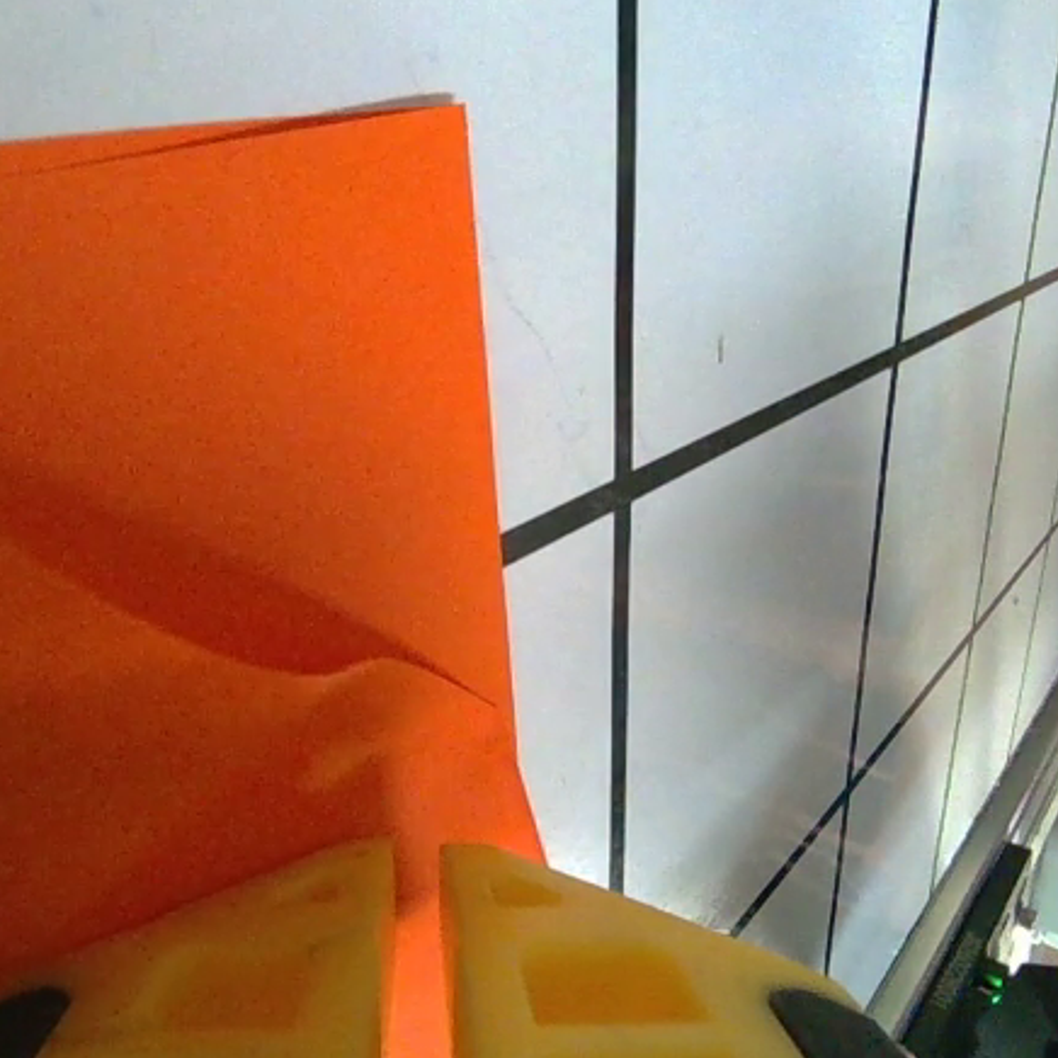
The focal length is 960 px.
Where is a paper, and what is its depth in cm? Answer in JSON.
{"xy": [64, 484], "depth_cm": 6.4}
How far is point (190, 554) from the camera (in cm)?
7.3
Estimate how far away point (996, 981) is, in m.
0.370
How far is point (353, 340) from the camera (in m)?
0.080
